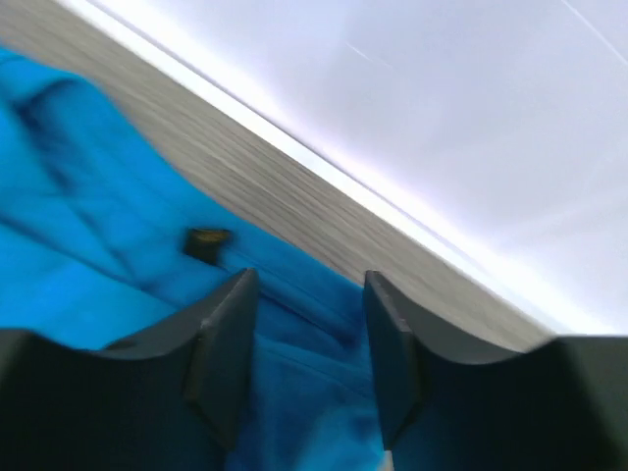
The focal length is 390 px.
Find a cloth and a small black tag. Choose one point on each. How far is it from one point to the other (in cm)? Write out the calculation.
Cloth: pixel (96, 211), depth: about 14.2 cm
Small black tag: pixel (203, 242), depth: about 14.8 cm
Gap in the image plane: about 4.0 cm
Depth gap = 14.8 - 14.2 = 0.6 cm
Total distance = sqrt(gap in the image plane^2 + depth gap^2) = sqrt(4.0^2 + 0.6^2) = 4.0 cm
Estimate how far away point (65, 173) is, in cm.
14.1
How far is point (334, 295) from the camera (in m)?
0.161
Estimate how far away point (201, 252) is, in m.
0.149
